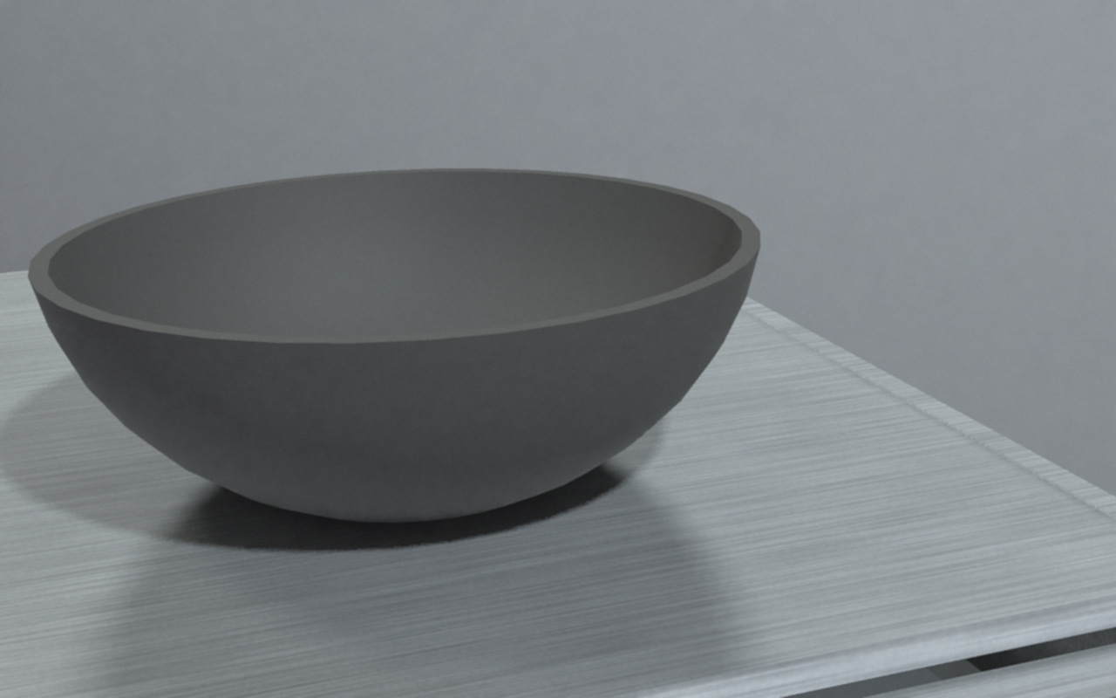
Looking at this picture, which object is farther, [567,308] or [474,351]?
[567,308]

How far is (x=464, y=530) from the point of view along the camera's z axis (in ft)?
0.886

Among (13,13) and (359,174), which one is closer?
(359,174)

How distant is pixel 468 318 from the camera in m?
0.334

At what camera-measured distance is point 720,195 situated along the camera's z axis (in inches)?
108.62

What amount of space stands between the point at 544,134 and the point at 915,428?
2.582m

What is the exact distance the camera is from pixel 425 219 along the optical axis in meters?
0.341

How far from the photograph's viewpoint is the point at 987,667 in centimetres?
30.7

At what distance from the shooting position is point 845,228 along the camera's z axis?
268.5cm

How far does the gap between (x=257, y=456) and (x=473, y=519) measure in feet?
0.136

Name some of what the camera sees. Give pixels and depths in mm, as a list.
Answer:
- bowl (398, 277): 338 mm

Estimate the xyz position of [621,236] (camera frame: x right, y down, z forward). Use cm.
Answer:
(1.2, -2.1, 32.5)

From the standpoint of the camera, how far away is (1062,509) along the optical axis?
27.2cm

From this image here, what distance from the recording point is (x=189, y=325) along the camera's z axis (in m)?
0.315

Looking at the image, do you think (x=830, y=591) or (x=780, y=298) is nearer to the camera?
(x=830, y=591)

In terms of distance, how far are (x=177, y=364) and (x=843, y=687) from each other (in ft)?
0.512

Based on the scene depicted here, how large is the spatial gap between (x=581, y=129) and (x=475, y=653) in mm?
2632

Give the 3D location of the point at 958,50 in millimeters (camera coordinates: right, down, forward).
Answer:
(585, -436, 2536)
